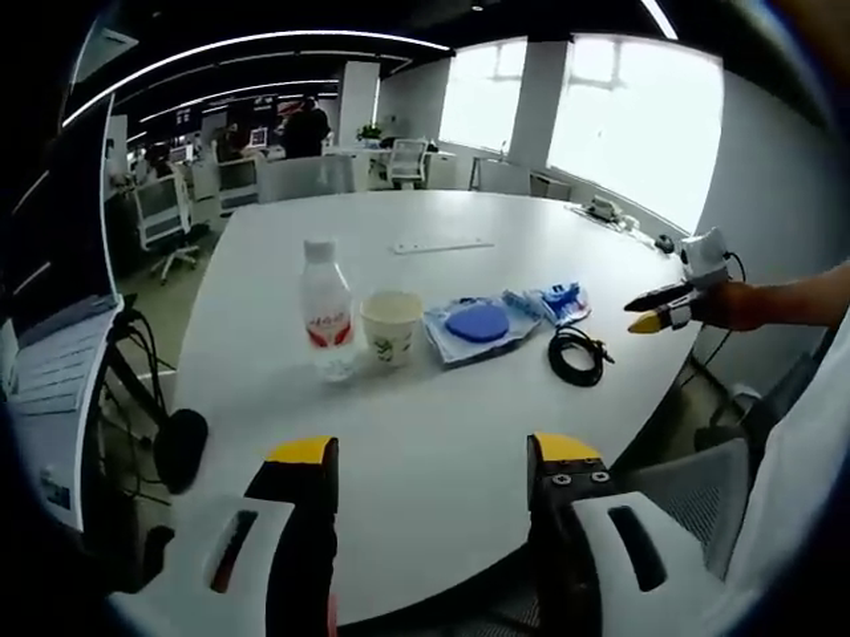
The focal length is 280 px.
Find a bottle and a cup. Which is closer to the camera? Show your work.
Bottle: at (326, 295), depth ~ 25.0 cm
Cup: at (391, 312), depth ~ 35.0 cm
Comparison: 25.0 < 35.0
Answer: bottle
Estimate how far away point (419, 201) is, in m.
1.02
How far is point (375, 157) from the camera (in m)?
3.20
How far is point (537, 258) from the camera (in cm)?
71.3
